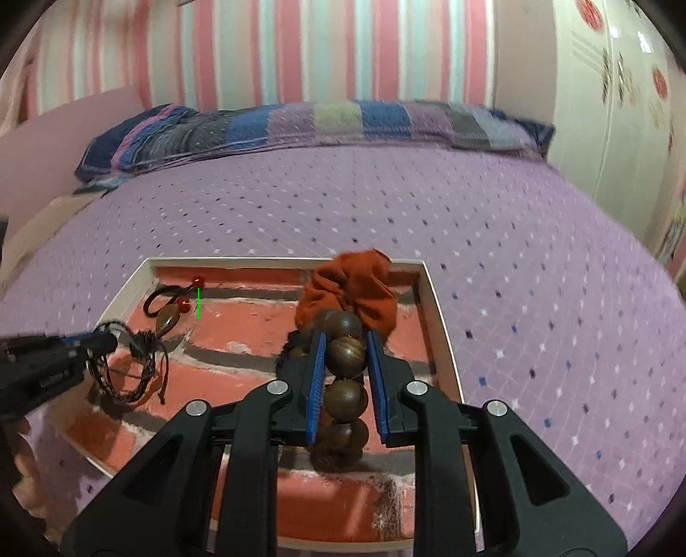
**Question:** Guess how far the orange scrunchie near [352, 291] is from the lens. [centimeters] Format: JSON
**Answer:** {"result_cm": 20.5}

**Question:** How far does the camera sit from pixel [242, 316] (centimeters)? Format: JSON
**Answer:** {"result_cm": 24.3}

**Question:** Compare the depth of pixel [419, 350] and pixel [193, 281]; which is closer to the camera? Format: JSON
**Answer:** {"result": "pixel [419, 350]"}

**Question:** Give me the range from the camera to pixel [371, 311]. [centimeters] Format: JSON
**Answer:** {"result_cm": 20.1}

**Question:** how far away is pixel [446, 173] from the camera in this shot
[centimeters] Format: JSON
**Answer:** {"result_cm": 57.3}

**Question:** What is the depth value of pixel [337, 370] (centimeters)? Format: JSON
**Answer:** {"result_cm": 11.1}

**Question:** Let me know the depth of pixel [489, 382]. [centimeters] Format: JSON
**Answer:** {"result_cm": 18.0}

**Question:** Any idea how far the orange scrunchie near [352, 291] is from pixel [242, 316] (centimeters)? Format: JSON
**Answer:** {"result_cm": 11.5}

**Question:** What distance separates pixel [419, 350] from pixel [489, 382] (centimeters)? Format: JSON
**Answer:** {"result_cm": 6.8}

